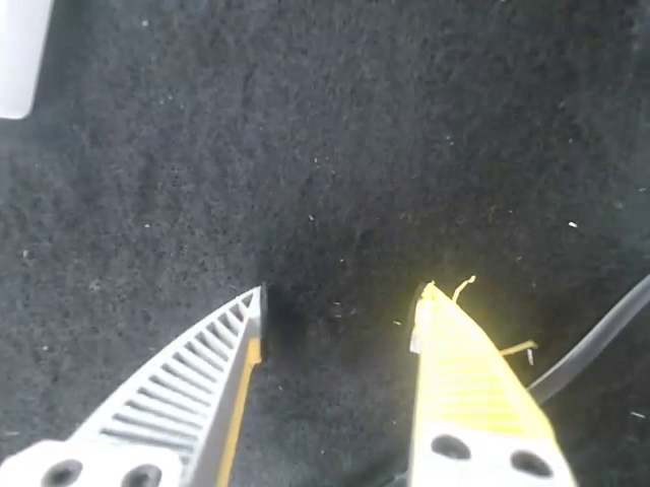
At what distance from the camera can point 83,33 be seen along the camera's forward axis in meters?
0.112

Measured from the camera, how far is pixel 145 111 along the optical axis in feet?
0.378

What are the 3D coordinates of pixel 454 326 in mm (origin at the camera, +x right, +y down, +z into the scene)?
(31, 20, 102)

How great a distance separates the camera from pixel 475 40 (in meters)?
0.111

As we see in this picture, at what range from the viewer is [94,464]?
0.225ft

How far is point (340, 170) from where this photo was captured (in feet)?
0.385

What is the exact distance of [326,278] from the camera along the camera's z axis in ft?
0.403

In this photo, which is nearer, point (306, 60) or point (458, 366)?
point (458, 366)

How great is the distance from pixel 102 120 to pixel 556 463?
4.66 inches

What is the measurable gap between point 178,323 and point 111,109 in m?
0.058

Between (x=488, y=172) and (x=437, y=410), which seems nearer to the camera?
(x=437, y=410)

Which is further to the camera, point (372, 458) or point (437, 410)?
point (372, 458)

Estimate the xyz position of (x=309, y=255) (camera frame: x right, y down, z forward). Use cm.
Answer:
(-0.1, 0.5, 12.2)

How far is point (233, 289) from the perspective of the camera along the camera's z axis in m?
0.124

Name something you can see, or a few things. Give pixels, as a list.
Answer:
- black cable (594,350)

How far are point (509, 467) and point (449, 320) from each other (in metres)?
0.039

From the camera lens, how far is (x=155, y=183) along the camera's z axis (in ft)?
0.389

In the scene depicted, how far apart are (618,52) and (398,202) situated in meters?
0.063
